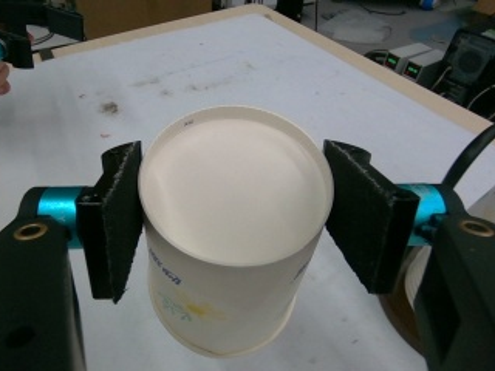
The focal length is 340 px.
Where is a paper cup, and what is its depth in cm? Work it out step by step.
Position in the image: (235, 183)
Edge pixels: (146, 231), (319, 231)
Apparent size = 319 - 146 = 173 px
Physical size ≈ 4.4 cm
Depth = focal length × physical size / apparent size = 340 × 4.4 / 173 = 8.6 cm
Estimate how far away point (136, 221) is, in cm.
9.2
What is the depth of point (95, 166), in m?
0.34
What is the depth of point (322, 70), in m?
0.47
